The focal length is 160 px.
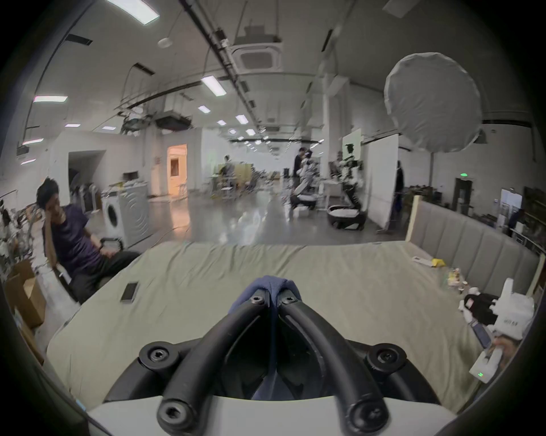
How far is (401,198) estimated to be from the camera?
133.28 inches

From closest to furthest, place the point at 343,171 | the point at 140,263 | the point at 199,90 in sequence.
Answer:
the point at 140,263 → the point at 343,171 → the point at 199,90

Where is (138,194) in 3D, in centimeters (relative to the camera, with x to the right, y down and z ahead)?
(-198.9, -36.6, 183.5)

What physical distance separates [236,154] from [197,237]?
5.63 m

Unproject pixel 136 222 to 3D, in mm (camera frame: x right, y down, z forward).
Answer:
(-2010, 50, 1841)

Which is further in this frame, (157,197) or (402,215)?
(157,197)

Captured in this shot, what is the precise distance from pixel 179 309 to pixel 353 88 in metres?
8.29

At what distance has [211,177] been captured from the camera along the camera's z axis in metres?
6.35

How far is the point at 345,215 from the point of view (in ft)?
8.48

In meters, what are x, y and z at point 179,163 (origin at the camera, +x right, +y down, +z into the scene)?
(-4.213, -2.521, 6.274)

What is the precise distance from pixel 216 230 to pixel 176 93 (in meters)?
6.41

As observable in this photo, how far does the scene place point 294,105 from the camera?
20.490 feet

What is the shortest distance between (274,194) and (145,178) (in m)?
5.73

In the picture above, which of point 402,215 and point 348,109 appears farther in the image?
point 348,109

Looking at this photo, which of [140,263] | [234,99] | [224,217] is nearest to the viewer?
[140,263]

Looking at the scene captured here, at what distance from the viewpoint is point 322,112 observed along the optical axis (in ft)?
19.46

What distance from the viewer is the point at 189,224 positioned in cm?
304.1

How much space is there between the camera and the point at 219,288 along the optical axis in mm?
628

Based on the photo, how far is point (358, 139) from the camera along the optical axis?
3.22 meters

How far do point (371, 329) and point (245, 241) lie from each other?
6.830 feet

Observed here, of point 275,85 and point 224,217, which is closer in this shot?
point 224,217

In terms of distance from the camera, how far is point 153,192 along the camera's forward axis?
580.2 centimetres

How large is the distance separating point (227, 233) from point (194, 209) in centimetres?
209.4
